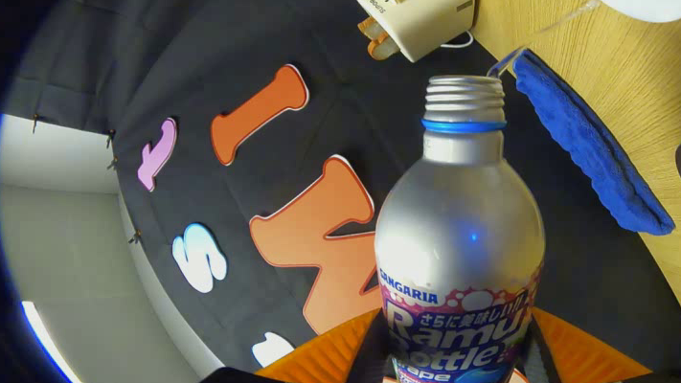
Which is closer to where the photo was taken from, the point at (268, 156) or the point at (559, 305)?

the point at (559, 305)

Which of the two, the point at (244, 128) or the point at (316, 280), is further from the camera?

the point at (244, 128)

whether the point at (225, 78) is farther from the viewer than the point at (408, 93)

yes

